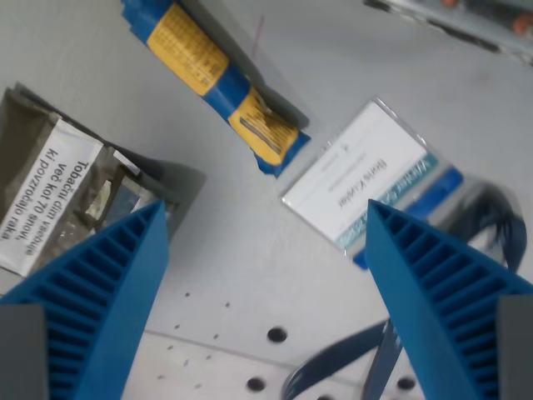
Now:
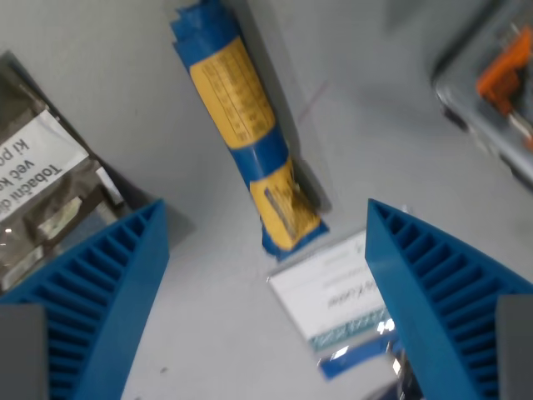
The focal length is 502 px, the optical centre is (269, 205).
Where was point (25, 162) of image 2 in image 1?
[59, 165]
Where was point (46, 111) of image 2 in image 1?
[60, 120]
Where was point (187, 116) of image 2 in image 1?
[164, 85]
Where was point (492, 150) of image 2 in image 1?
[419, 18]
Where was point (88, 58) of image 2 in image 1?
[75, 66]
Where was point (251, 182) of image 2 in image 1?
[229, 118]
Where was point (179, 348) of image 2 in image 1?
[232, 282]
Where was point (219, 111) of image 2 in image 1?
[180, 68]
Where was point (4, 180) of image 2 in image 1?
[49, 185]
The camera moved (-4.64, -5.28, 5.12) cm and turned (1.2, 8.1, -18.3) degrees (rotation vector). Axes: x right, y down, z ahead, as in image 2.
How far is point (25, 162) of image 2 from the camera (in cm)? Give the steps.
Same point in image 1: (59, 165)
Lens distortion: small
Corrected for the turn = (59, 165) rotated by (-1.2, -8.1, 18.3) degrees = (-4, 93)
Parallax in y = 93 - 162 = -69 px
Pixels from centre = 93 - 205 = -112 px
Depth = (focal length * move down - pixels from centre * move ahead) / parallax = (502 * (-5.28) - (-112) * 5.12) / (-69) = (-2650.56 - (-573.44)) / (-69) = -2077.12 / (-69) = 30.1 cm
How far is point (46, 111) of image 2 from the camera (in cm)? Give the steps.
Same point in image 1: (60, 120)
Lens distortion: small
Corrected for the turn = (60, 120) rotated by (-1.2, -8.1, 18.3) degrees = (13, 48)
Parallax in y = 48 - 111 = -63 px
Pixels from centre = 48 - 205 = -157 px
Depth = (focal length * move down - pixels from centre * move ahead) / parallax = (502 * (-5.28) - (-157) * 5.12) / (-63) = (-2650.56 - (-803.84)) / (-63) = -1846.72 / (-63) = 29.3 cm
